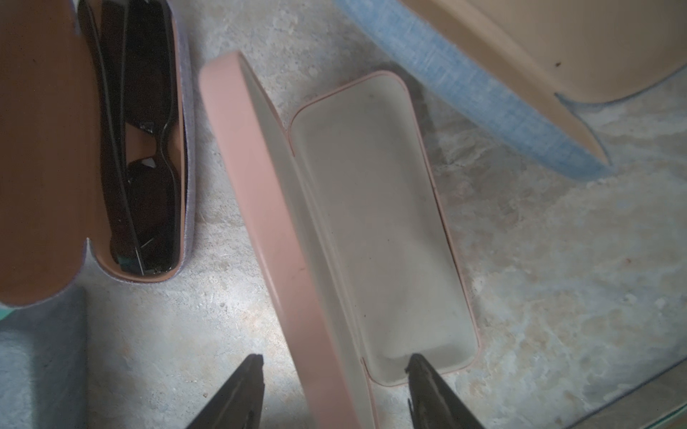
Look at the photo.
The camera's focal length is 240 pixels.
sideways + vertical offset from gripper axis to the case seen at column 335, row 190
left 0.1 centimetres, then up 3.5 centimetres
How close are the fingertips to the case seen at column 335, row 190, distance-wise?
about 9.5 centimetres
